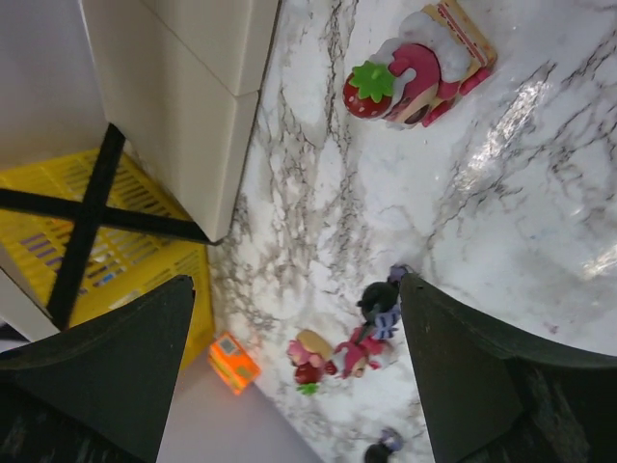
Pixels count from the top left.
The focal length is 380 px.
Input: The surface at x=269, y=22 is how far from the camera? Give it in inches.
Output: Close to 9.7 inches.
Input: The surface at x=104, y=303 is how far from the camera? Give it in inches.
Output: Close to 17.8 inches.
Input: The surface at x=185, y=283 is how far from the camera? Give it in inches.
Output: Close to 5.6 inches.
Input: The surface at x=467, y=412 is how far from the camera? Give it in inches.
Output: Close to 3.4 inches.
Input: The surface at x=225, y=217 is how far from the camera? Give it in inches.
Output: Close to 17.3 inches.
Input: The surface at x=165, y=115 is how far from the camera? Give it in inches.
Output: Close to 15.4 inches.
